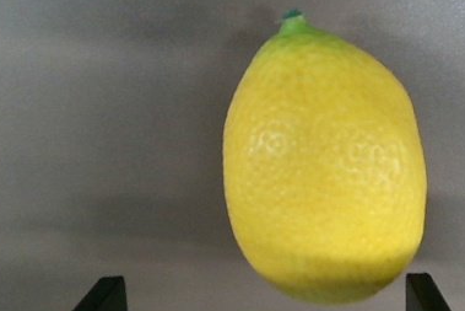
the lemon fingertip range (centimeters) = 6.3
